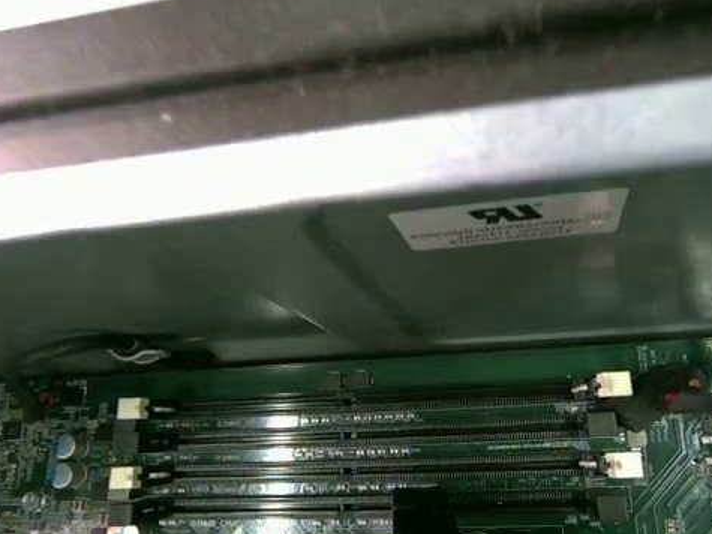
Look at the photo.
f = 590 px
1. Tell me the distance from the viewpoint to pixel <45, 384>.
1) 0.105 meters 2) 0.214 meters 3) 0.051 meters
2
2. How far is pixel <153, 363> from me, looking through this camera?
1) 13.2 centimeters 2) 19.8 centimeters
2
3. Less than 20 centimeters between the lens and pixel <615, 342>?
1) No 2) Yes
2
